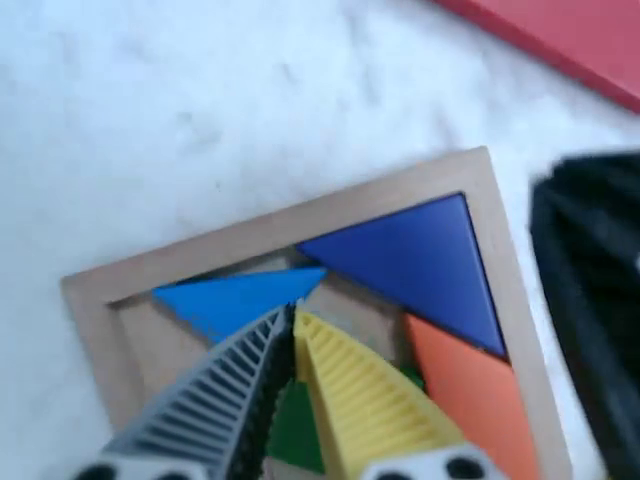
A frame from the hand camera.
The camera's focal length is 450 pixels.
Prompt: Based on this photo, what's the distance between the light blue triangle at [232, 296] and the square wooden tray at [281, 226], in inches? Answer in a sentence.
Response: I get 0.9 inches.

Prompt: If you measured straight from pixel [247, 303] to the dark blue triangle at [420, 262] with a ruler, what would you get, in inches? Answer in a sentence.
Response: My estimate is 1.9 inches.

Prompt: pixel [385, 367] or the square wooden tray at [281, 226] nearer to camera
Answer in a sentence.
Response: It's pixel [385, 367].

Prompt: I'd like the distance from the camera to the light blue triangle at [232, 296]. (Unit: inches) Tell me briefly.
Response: 4.9 inches or so.

